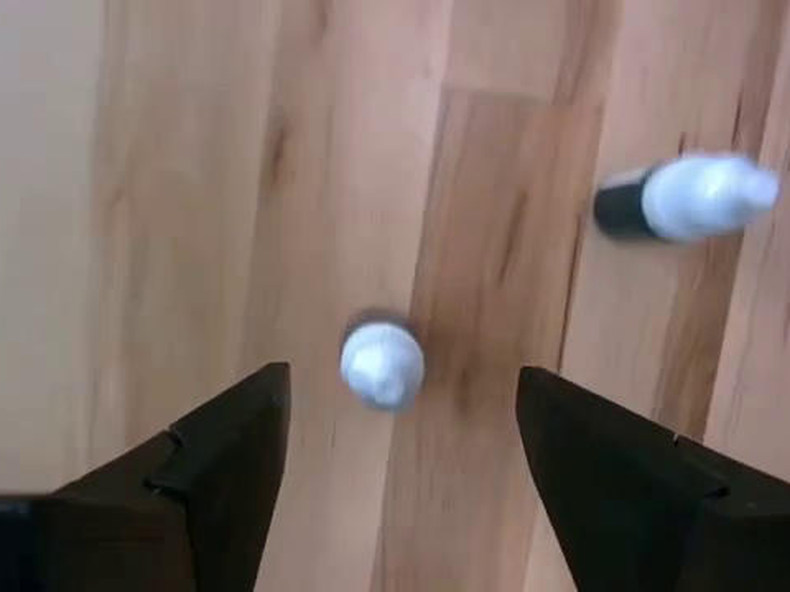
Q: Tell me how wide the small dark food coloring bottle near (688, 199) is. Round it. Say it as you would aloud.
A: Two centimetres.
Q: Tell me the distance from the viewpoint to the white cap near (382, 356). Round it. Say it as you would aloud.
A: Ten centimetres.
